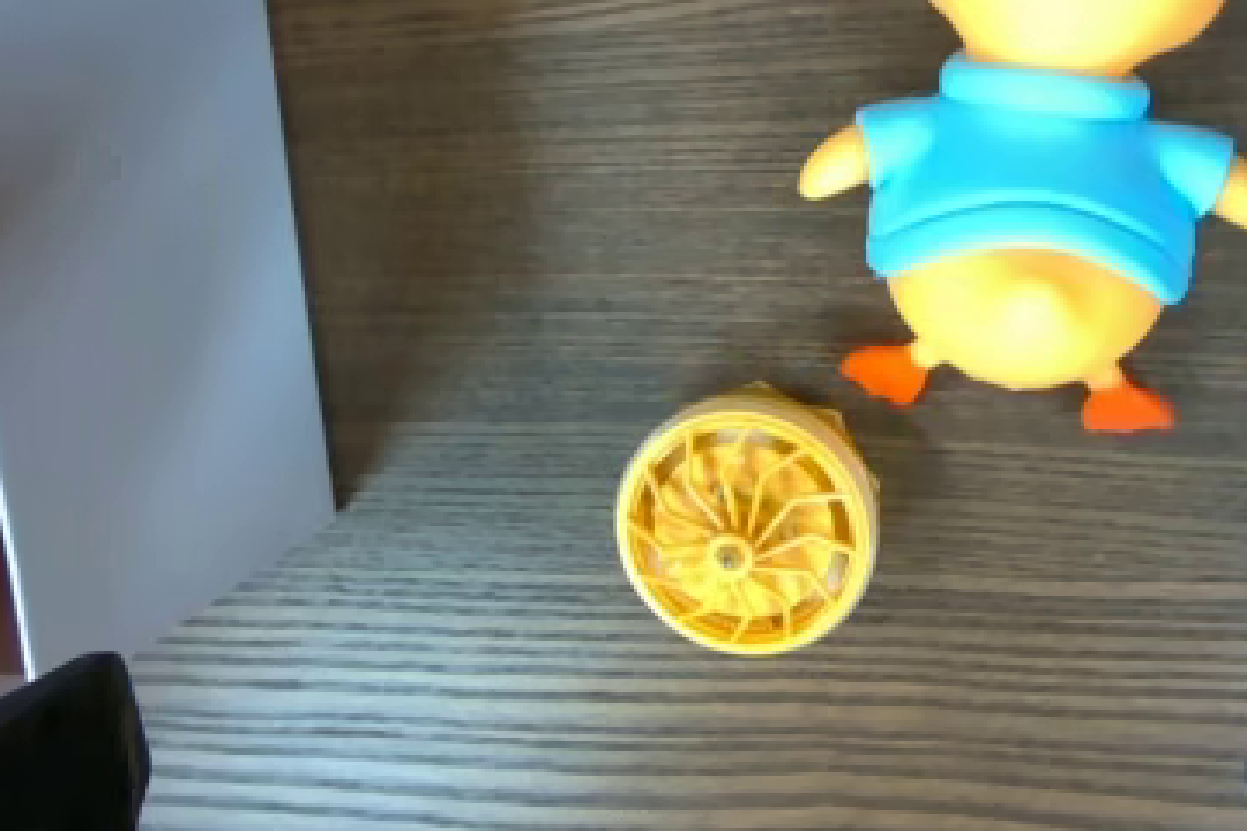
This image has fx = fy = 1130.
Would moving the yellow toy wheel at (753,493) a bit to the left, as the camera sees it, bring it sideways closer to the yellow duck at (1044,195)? no
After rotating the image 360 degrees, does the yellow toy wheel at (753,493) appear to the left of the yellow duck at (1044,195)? yes
